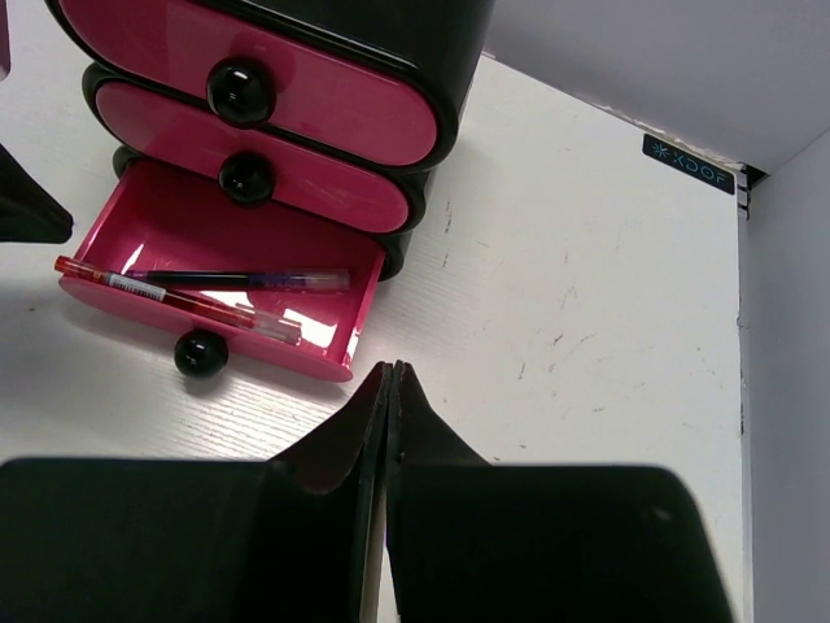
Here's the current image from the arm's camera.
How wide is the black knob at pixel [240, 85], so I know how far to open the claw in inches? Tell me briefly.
The span of the black knob at pixel [240, 85] from edge to edge is 1.1 in.
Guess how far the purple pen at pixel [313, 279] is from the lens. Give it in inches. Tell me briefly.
The distance between the lens and the purple pen at pixel [313, 279] is 13.6 in.
